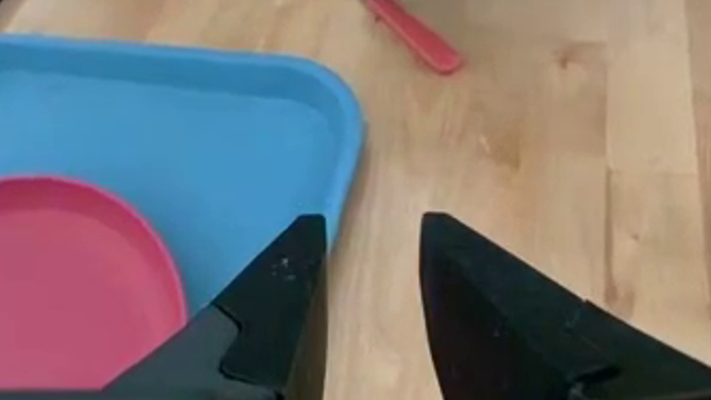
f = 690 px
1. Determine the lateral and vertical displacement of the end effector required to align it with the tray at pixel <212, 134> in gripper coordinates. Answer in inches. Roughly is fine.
To center the tray at pixel <212, 134> on the tool axis, the gripper moves 3 inches left and 4 inches down.
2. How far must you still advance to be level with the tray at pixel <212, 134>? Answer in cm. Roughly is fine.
For the fingertips to be even with the tray at pixel <212, 134>, the arm must advance 33 centimeters.
